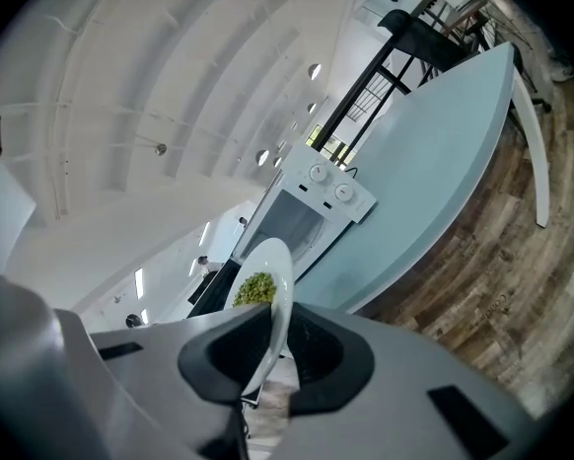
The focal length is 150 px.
Input: How far is the spot at 176,191 from the spot at 180,161? I need it in cm. Format: JSON
Output: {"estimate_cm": 77}
Input: What is the true 3D distance from the spot at 336,256 to the spot at 146,179? I need it in cm. Format: JSON
Output: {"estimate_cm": 363}
Input: Does the spot at 180,161 or the spot at 146,179 sit farther from the camera? Format: JSON
Output: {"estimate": "spot at 180,161"}
Input: What's the range from the camera to the spot at 322,189? I need it in cm. Format: JSON
Output: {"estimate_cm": 35}
Input: Checking: how far is the spot at 231,140 from my camera right now? I need it in cm. Format: JSON
Output: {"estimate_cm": 386}
Input: Is the separation between the spot at 176,191 and the camera under 200 cm? Format: JSON
Output: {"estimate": false}
Input: Let me check the distance from the spot at 231,140 to the spot at 322,189. I need it in cm. Format: JSON
Output: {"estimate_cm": 469}
Input: Is it the spot at 271,102 or the spot at 336,256 that's farther from the camera? Format: JSON
Output: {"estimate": "spot at 271,102"}
